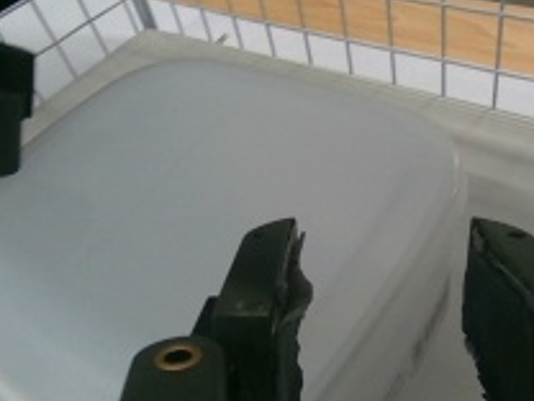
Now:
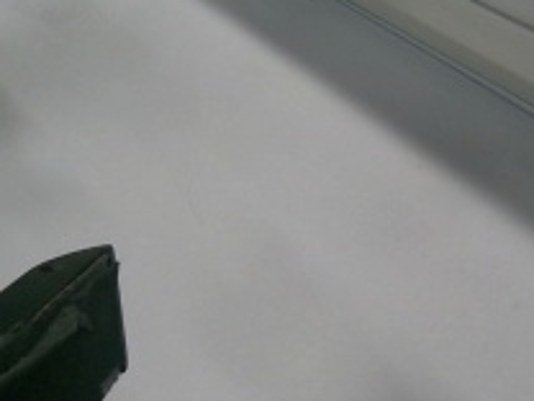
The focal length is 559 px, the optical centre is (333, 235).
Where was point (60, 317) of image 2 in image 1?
on the gripper
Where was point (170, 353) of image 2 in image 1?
out of view
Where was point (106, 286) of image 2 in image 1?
on the gripper
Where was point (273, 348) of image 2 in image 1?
out of view
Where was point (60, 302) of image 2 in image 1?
on the gripper
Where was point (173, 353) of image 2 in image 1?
out of view
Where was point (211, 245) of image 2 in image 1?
out of view
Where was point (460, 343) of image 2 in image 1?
out of view
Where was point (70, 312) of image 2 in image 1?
on the gripper
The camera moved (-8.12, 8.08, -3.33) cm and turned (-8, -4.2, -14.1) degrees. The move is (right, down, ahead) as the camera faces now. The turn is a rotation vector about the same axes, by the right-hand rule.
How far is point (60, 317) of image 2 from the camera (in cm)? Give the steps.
Match in image 1: it moves with the camera, so can't triangulate
Estimated depth ≈ 7.3 cm
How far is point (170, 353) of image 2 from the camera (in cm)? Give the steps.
Match in image 1: out of view, so can't triangulate
Estimated depth ≈ 17.5 cm
